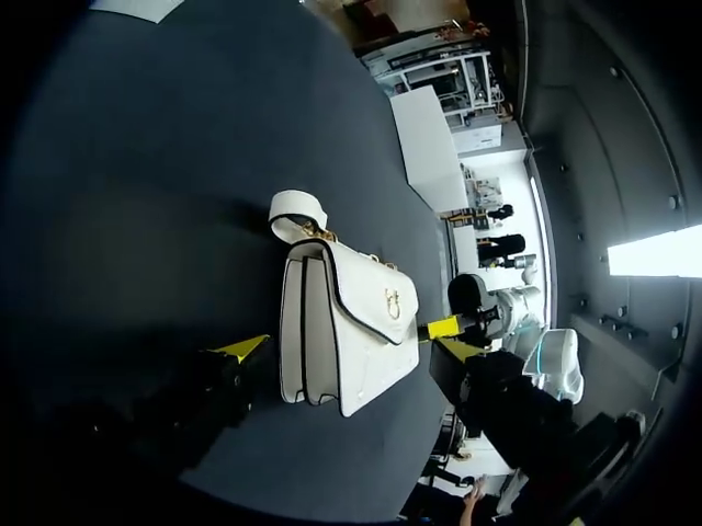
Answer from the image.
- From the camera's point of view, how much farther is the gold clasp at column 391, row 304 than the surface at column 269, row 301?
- 5.0 centimetres
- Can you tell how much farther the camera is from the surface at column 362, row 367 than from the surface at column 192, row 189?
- 4.7 centimetres
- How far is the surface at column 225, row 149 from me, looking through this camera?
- 14.9 centimetres
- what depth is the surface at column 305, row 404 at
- 19.1 centimetres
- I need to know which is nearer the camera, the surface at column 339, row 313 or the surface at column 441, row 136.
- the surface at column 339, row 313
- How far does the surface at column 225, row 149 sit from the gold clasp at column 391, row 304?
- 20.7 centimetres
